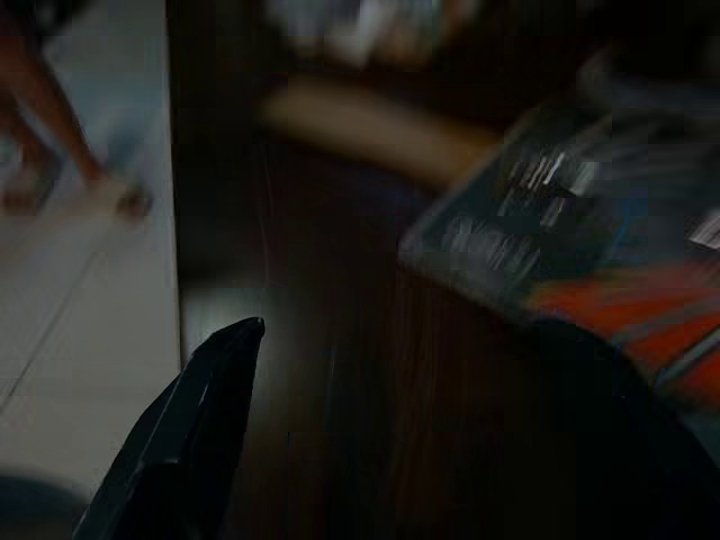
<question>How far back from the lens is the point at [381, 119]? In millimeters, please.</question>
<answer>In this image, the depth of the point at [381, 119] is roughly 251 millimeters.</answer>
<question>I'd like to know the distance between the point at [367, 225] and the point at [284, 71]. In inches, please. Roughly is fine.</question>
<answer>The vector from the point at [367, 225] to the point at [284, 71] has a length of 6 inches.</answer>
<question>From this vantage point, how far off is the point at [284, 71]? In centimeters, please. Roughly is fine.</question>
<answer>The distance from the camera to the point at [284, 71] is 30 centimeters.</answer>
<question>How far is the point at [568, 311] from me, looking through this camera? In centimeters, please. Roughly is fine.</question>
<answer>From the lens, the point at [568, 311] is about 15 centimeters away.</answer>
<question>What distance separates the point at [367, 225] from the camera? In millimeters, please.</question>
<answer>The point at [367, 225] lies at roughly 198 millimeters from the camera.</answer>
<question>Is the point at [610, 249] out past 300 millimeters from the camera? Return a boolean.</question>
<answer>false</answer>
